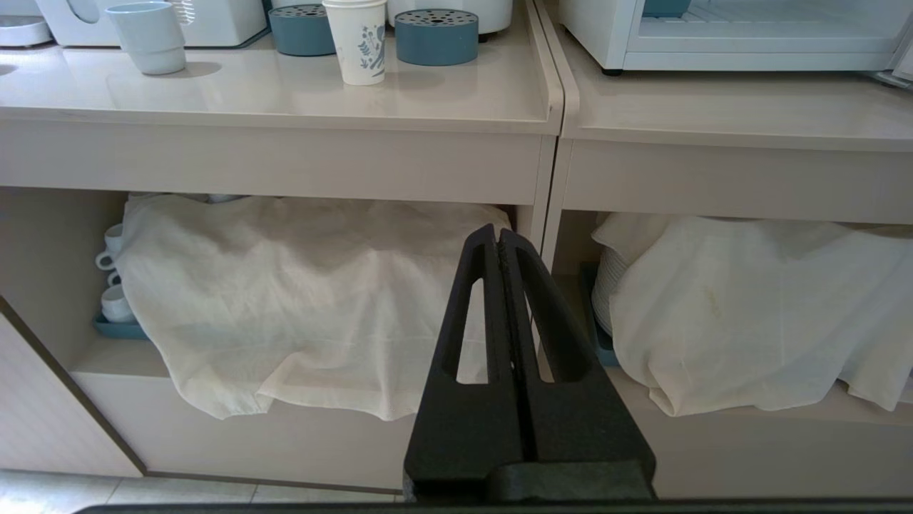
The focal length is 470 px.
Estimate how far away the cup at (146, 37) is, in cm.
56.2
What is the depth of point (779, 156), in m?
0.482
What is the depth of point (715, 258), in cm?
69.5
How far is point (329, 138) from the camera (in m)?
0.508
